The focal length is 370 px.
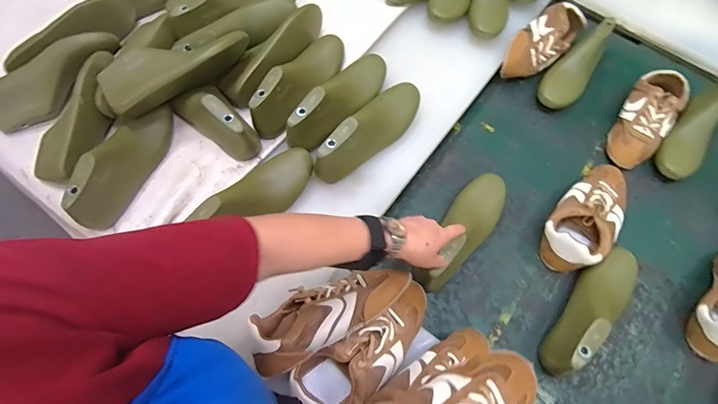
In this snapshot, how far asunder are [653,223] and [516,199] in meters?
0.260

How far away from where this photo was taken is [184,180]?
63.2 centimetres

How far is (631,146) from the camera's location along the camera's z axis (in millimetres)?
724

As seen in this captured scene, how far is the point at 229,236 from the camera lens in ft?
1.027

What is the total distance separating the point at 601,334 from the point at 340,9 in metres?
0.772

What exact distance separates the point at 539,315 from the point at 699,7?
822 mm

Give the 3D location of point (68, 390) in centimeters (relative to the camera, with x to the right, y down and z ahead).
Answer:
(-12.7, 8.2, 16.3)

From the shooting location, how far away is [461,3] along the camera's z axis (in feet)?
2.627

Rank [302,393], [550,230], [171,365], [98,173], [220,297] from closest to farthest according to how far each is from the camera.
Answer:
[171,365] < [220,297] < [302,393] < [98,173] < [550,230]

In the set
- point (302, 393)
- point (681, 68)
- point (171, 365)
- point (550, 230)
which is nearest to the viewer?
point (171, 365)

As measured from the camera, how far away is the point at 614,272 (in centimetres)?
62.4

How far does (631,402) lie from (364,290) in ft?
1.523

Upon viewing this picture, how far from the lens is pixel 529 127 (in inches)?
30.76

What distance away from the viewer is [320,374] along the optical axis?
539 millimetres

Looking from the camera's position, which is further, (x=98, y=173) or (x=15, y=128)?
(x=15, y=128)

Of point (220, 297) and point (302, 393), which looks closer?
point (220, 297)

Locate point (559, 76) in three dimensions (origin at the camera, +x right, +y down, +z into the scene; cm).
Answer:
(42.1, -26.4, 78.8)

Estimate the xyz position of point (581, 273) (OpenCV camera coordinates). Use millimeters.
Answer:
(384, 123, 646)

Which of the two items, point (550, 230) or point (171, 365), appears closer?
point (171, 365)

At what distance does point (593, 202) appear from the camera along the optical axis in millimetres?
651

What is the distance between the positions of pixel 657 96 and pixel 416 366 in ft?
2.319

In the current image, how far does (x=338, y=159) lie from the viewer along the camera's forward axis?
614mm

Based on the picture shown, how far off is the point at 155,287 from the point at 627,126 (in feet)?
2.814
